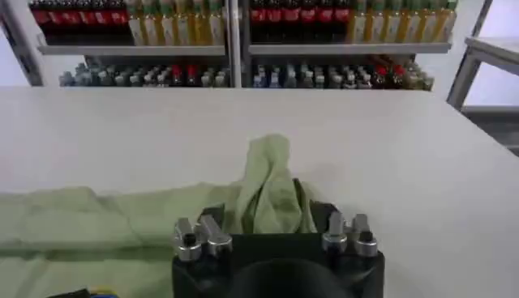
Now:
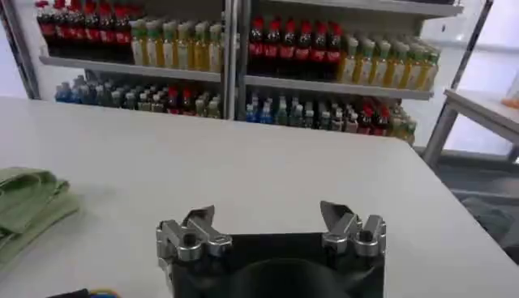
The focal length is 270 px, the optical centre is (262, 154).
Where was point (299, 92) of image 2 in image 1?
[308, 59]
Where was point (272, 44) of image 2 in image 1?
[276, 7]
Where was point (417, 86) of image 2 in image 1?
[433, 38]
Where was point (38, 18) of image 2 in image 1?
[30, 5]
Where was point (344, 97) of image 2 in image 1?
[355, 59]
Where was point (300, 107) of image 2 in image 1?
[310, 73]
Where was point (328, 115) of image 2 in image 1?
[339, 79]
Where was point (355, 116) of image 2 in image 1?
[368, 77]
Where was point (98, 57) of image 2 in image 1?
[97, 41]
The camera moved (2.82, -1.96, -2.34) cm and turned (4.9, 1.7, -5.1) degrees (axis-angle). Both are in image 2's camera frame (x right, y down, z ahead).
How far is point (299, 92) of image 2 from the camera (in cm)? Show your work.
Same point in image 1: (308, 59)
Lens distortion: small
Without the rotation = (308, 59) rotated by (-4.9, -1.7, 5.1) degrees = (306, 89)
Disparity in x = 306 − 299 = 7 px, too small to triangulate
Estimated depth ≈ 150.9 cm
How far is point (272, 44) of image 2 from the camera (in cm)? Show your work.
Same point in image 1: (276, 7)
Lens distortion: small
Without the rotation = (276, 7) rotated by (-4.9, -1.7, 5.1) degrees = (279, 37)
Disparity in x = 279 − 272 = 7 px, too small to triangulate
Estimated depth ≈ 122.4 cm
